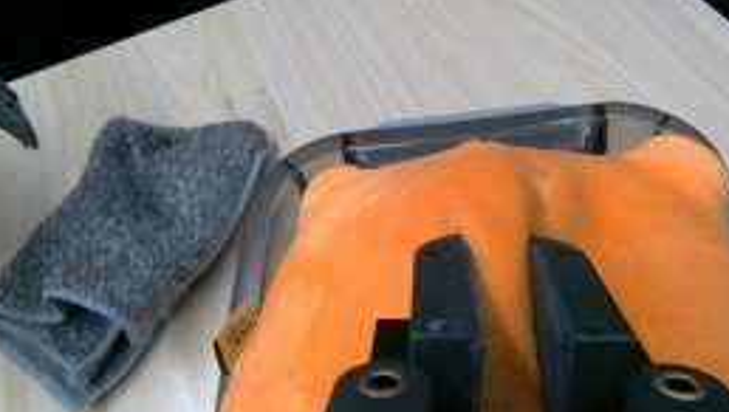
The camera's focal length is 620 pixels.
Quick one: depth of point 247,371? 0.100 meters
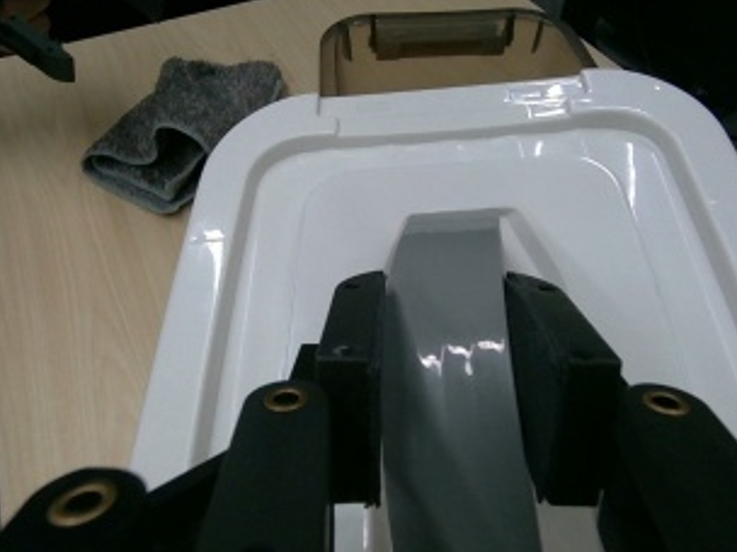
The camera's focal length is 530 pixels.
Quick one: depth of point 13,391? 0.333 meters
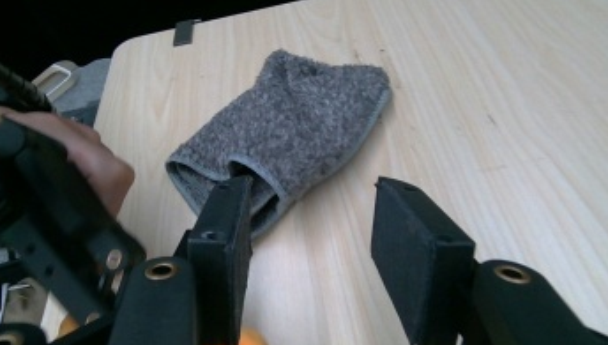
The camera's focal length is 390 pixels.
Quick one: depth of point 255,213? 0.264 meters
